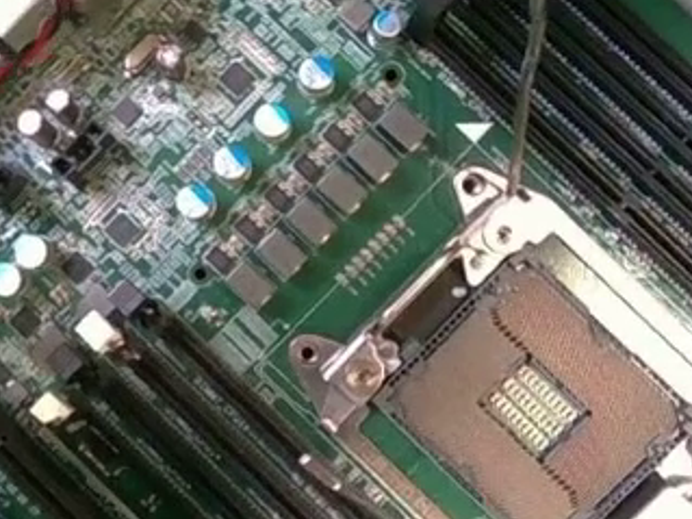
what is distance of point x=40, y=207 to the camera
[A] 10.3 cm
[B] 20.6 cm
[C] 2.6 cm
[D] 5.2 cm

[B] 20.6 cm

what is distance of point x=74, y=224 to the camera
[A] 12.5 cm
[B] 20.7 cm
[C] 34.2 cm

[B] 20.7 cm

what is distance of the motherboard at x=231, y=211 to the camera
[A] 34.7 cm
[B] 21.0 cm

[B] 21.0 cm

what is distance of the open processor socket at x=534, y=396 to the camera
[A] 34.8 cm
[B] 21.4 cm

[B] 21.4 cm

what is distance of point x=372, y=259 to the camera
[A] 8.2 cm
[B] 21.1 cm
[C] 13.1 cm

[B] 21.1 cm

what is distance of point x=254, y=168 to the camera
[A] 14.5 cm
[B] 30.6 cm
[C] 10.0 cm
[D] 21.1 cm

[D] 21.1 cm

